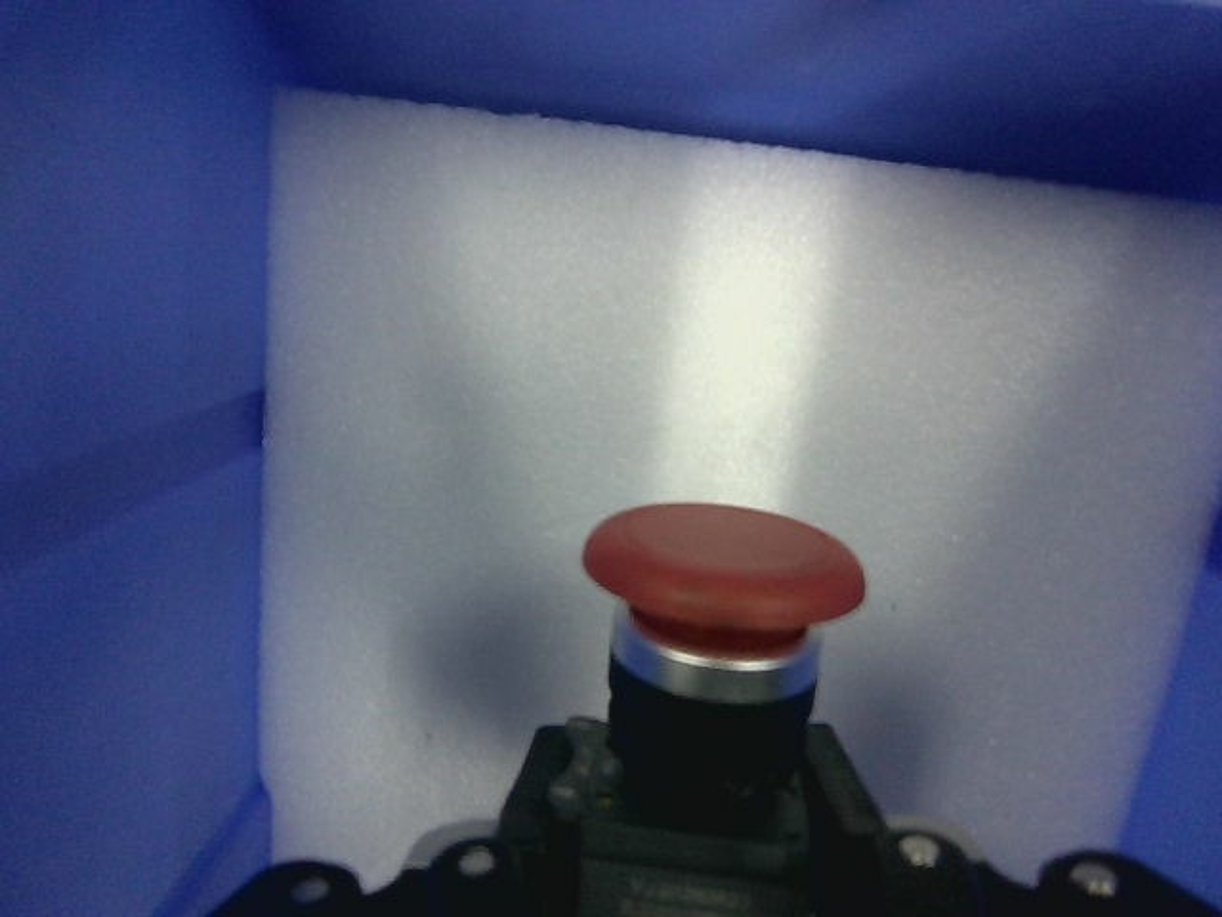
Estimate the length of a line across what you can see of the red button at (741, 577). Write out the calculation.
True size: about 4.3 cm
Edges: (587, 570), (864, 584)
Size in pixels = sqrt((864 - 587)^2 + (584 - 570)^2) = 277 px
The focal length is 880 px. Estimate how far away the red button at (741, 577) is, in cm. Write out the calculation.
Distance = focal length * true size / size in pixels = 880 * 4.3 / 277 = 13.7 cm
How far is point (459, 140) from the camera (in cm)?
16.3
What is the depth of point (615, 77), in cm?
14.7
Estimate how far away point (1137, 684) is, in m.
0.181
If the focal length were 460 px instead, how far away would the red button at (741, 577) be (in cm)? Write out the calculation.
Distance = focal length * true size / size in pixels = 460 * 4.3 / 277 = 7.1 cm
